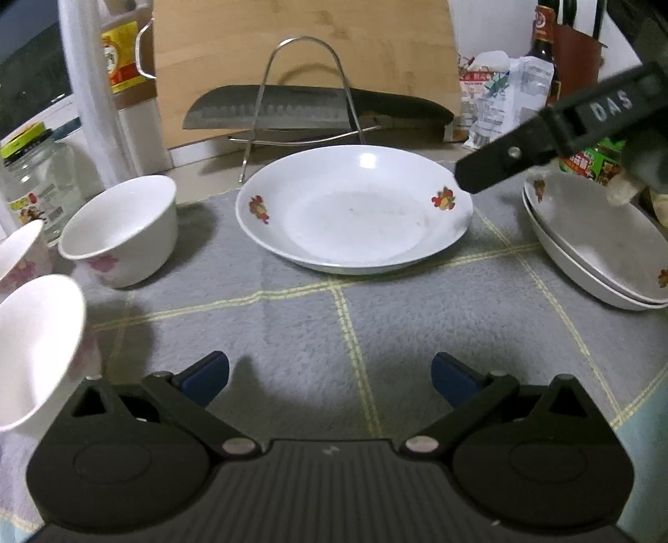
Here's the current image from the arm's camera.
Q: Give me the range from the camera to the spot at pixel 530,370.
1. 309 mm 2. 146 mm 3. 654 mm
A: 2
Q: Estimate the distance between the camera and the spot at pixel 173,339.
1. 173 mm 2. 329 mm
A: 1
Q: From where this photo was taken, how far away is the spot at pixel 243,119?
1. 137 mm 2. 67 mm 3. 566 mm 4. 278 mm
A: 4
